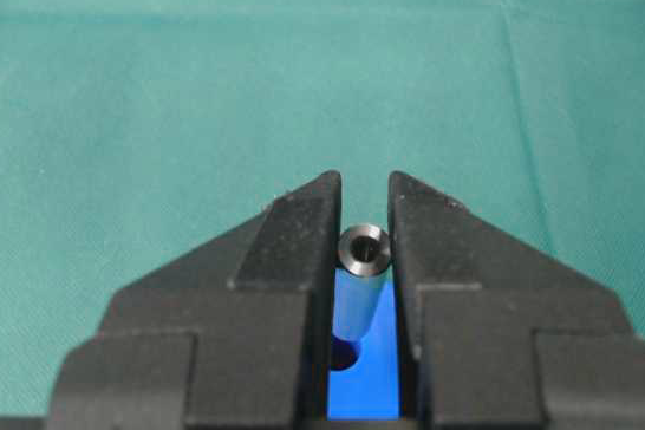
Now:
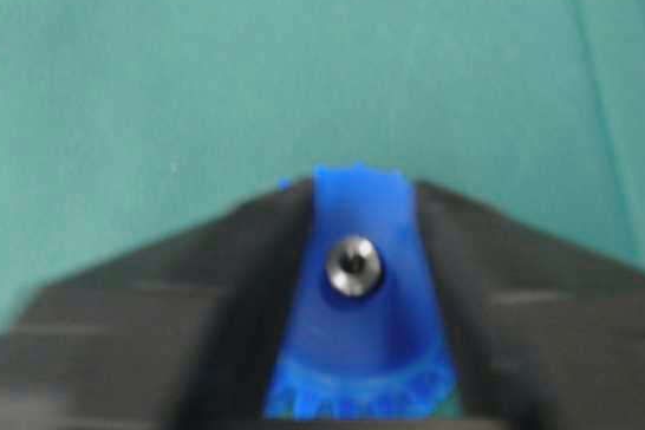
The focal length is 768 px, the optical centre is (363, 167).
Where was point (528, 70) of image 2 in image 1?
[481, 177]
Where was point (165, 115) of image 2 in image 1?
[183, 218]
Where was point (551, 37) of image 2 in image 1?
[500, 149]
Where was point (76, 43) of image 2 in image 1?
[109, 158]
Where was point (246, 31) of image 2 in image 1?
[249, 147]
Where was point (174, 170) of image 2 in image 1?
hidden
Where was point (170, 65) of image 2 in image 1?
[186, 176]
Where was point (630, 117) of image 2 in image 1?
[565, 216]
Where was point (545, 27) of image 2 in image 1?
[495, 141]
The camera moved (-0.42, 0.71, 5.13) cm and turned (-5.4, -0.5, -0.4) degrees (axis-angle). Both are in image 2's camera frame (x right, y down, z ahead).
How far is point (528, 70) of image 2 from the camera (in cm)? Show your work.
Same point in image 1: (481, 177)
Lens distortion: small
With the camera's turn undone = (481, 177) rotated by (5.4, 0.5, 0.4) degrees = (488, 105)
Shift in x = 488 - 528 = -40 px
Pixels from centre = 488 - 363 = 125 px
Depth = (focal length × move right - pixels from centre × move ahead) / shift = (768 × (-0.42) - 125 × 5.13) / (-40) = (-322.56 - 641.25) / (-40) = -963.81 / (-40) = 24.1 cm
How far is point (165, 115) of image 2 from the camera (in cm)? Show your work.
Same point in image 1: (183, 218)
Lens distortion: small
With the camera's turn undone = (183, 218) rotated by (5.4, 0.5, 0.4) degrees = (190, 144)
Shift in y = 144 - 115 = 29 px
Pixels from centre = 144 - 167 = -23 px
Depth = (focal length × move down - pixels from centre × move ahead) / shift = (768 × 0.71 - (-23) × 5.13) / 29 = (545.28 - (-117.99)) / 29 = 663.27 / 29 = 22.9 cm
